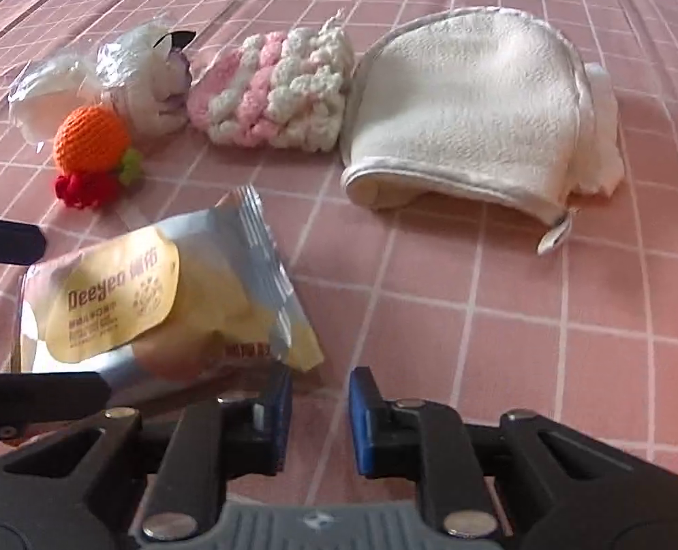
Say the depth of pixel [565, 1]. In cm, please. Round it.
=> 36 centimeters.
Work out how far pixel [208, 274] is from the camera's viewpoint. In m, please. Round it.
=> 0.17 meters.
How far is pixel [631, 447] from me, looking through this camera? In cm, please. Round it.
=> 15 centimeters.
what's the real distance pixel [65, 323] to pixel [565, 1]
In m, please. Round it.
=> 0.43 meters.
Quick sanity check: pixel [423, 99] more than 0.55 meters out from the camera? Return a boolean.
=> False
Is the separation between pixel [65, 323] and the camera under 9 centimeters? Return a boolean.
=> False
